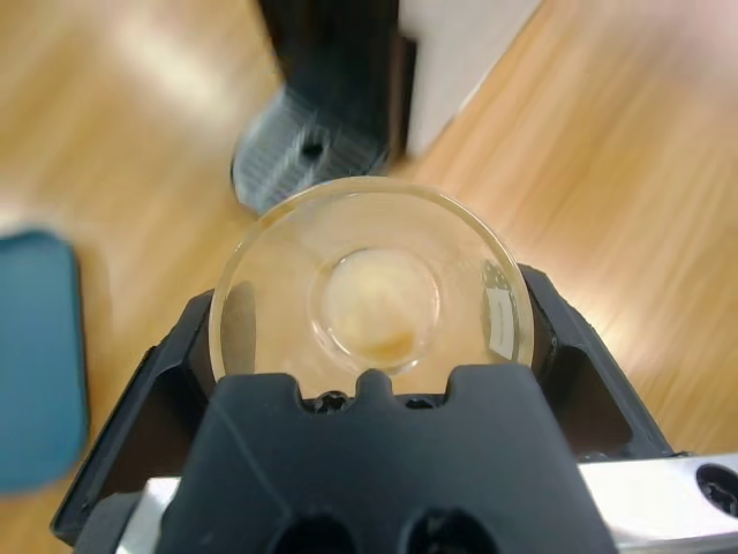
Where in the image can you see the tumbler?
[370, 287]

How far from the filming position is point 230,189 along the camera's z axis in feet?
0.78

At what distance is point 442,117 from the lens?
0.22 meters

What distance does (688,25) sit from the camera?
0.24 metres

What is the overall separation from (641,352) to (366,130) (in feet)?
0.71

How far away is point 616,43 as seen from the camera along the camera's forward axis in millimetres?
243

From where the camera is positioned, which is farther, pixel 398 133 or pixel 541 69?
pixel 541 69

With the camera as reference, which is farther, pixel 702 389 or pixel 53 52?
pixel 53 52

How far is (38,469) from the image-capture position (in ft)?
0.70

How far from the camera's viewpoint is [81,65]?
0.26 metres

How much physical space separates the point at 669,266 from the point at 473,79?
0.17 meters

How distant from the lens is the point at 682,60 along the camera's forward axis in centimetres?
23.9

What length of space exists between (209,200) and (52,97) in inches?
6.41

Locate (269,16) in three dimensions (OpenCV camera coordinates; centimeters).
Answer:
(-5.3, -13.9, 16.7)

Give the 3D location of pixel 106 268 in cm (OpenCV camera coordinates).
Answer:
(-18.5, -2.1, 23.4)

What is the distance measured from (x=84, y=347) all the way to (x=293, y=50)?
227 mm

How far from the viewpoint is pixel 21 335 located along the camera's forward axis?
0.23m
